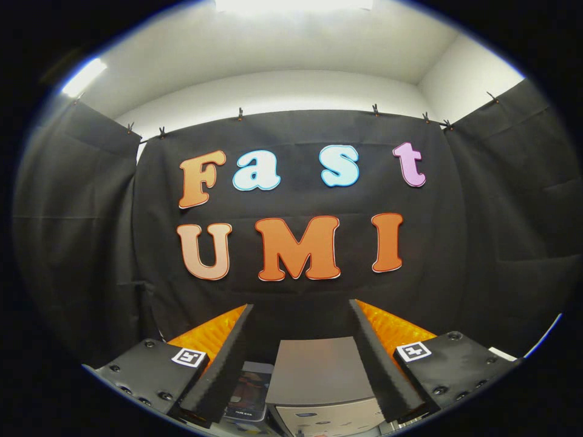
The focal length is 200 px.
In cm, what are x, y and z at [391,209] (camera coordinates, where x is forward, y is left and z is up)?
(79.0, -43.3, 5.1)

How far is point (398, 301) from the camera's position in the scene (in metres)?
0.729

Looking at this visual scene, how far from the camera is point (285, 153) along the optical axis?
2.824ft

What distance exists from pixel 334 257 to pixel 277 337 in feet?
1.658

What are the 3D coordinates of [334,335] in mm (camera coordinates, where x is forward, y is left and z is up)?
(733, -188, -604)

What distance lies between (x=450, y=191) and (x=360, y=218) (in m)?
0.559

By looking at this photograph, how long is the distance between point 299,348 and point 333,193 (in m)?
0.679

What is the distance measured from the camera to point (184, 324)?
0.798 metres

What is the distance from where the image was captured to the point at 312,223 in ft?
2.598

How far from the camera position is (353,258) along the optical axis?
0.769 m

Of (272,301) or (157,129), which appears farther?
(157,129)

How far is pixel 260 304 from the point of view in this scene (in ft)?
2.552

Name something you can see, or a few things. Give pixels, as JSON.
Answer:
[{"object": "washing machine", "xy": [319, 379]}, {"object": "ceiling light", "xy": [294, 5]}, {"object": "dark box", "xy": [249, 388]}]

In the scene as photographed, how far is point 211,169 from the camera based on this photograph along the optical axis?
883 millimetres

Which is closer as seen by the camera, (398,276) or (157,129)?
(398,276)

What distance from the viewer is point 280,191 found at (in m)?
0.836

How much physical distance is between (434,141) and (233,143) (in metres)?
1.093
